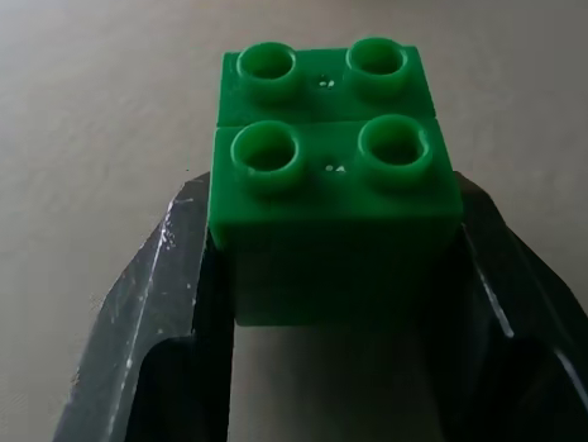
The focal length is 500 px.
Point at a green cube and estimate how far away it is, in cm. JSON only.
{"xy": [336, 202], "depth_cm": 6.5}
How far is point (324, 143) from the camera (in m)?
0.072
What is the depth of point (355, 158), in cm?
6.8
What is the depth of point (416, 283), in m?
0.075
